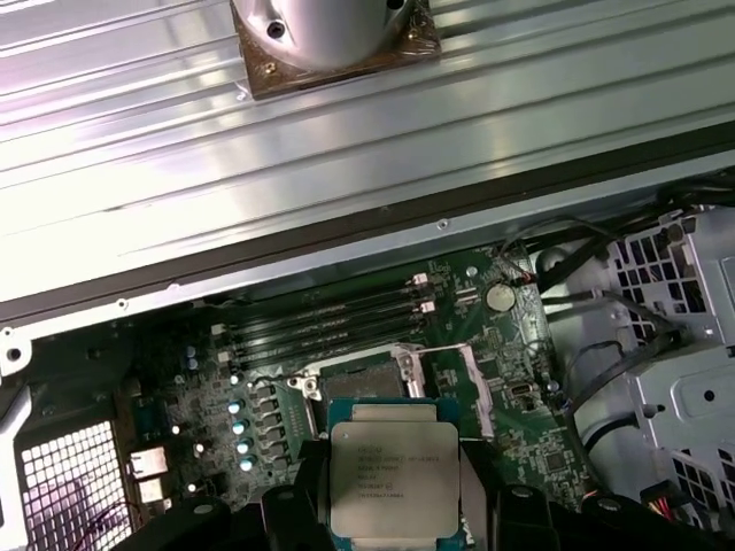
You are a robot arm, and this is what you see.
The cpu at pixel (393, 480) or pixel (640, 393), farther from camera? Format: JSON
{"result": "pixel (640, 393)"}
How far away does pixel (554, 261) sit from the point where this was shot in millimetres? No need to be exact. Format: JSON
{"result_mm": 350}
Estimate the camera's range to pixel (559, 373). I need it in millimetres. No need to be exact. Format: JSON
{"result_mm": 325}
Depth estimate for pixel (609, 82), please. I need it in millimetres. No need to be exact. Format: JSON
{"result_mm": 365}
Checking: how far is pixel (108, 216) from my camera right now in millimetres? No need to be exact. Format: JSON
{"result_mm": 373}
Can you tell how far pixel (408, 86) is from the camera in millimetres? No need to be exact. Format: JSON
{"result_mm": 372}
Pixel (554, 261) to the cpu at pixel (393, 480), how far in millimetres? No need to be exact. Format: JSON
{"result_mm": 258}
